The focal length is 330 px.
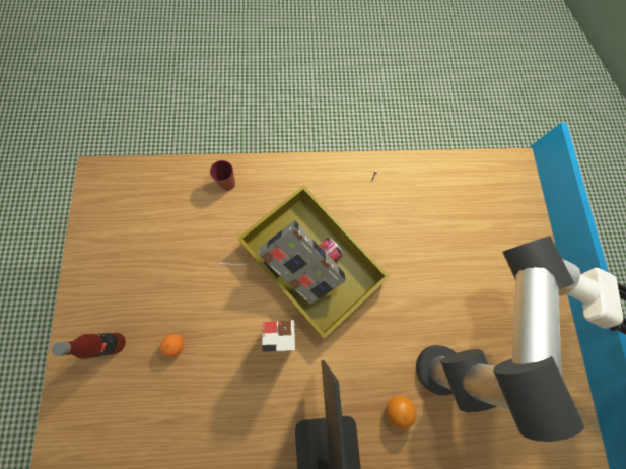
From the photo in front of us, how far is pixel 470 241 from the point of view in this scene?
1077 millimetres

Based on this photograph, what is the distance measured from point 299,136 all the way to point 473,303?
1.359 m

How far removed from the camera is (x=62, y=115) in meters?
1.933

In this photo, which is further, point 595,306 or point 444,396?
point 444,396

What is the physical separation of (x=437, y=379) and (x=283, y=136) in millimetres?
1534

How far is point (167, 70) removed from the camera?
6.707 ft

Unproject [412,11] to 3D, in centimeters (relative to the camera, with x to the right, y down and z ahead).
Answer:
(67.8, -151.8, 225.2)

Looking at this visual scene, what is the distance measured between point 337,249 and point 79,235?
2.626 feet

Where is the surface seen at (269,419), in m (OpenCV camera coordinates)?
(-0.121, 0.514, 0.915)

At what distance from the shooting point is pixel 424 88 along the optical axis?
82.30 inches

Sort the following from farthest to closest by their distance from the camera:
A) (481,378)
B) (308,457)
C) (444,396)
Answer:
(444,396)
(308,457)
(481,378)

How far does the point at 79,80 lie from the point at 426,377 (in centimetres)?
243.1

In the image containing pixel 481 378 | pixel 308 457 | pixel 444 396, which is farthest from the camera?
pixel 444 396

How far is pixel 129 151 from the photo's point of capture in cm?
189.0

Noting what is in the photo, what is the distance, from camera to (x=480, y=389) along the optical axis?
0.685 m

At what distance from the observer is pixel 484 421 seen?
0.936 meters

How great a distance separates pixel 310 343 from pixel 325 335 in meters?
0.087

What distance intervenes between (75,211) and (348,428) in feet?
3.458

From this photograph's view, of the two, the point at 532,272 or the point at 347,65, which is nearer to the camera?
the point at 532,272

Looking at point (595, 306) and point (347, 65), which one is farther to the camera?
point (347, 65)

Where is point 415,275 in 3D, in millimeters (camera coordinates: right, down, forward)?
(323, 129, 1039)

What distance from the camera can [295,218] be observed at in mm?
1068

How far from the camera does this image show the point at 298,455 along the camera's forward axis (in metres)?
0.886
